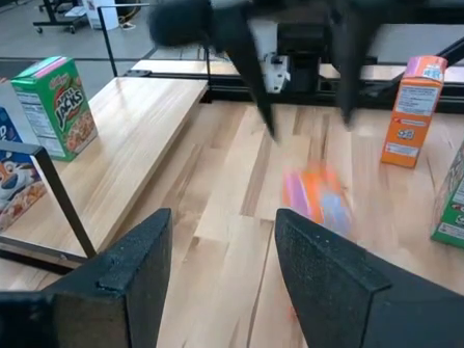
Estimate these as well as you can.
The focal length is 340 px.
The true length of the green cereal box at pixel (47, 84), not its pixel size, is 12.8 cm.
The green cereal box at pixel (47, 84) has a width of 8.1 cm.
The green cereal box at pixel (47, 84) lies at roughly 40.6 cm from the camera.
